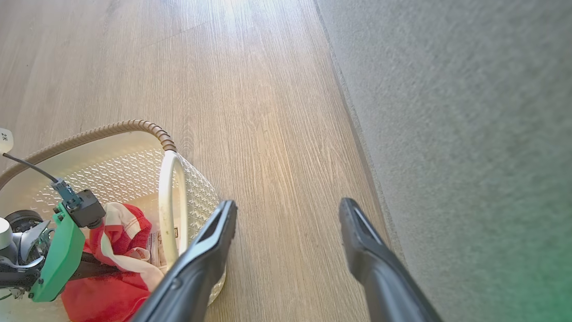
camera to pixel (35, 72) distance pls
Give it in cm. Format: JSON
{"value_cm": 69.7}

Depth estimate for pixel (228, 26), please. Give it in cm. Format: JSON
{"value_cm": 54.3}

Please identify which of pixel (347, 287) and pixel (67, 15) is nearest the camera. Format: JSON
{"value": "pixel (347, 287)"}

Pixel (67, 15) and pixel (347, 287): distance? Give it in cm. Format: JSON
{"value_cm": 107.7}

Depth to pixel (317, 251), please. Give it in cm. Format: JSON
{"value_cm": 32.8}

